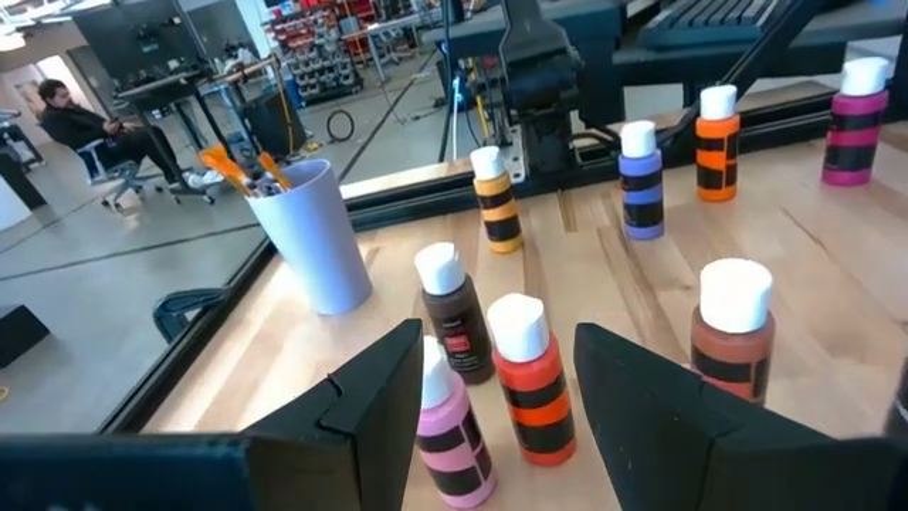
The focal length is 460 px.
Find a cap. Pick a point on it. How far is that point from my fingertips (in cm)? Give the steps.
Where the fingertips would meet: at (500, 340), depth ≈ 11.0 cm
Cap: at (735, 278), depth ≈ 19.6 cm
Ahead = object depth - fingertip depth = 19.6 - 11.0 = 8.6 cm
Right of the fingertips ≈ 10.9 cm
Down from the fingertips ≈ -1.1 cm
Straight-line distance = sqrt(ahead^2 + right^2 + down^2) = sqrt(8.6^2 + 10.9^2 + (-1.1)^2) = 13.9 cm
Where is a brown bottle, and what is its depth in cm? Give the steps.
Position in the image: (449, 291)
Opposite edges: (432, 322), (480, 305)
Size in the image = sqrt((480 - 432)^2 + (322 - 305)^2) = 51 px
Real size ≈ 3.2 cm
Depth = focal length * real size / size in the image = 460 * 3.2 / 51 = 28.9 cm
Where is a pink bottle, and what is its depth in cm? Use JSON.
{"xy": [449, 437], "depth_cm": 21.4}
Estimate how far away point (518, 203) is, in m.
0.526
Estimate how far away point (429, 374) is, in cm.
19.9
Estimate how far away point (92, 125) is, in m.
3.646
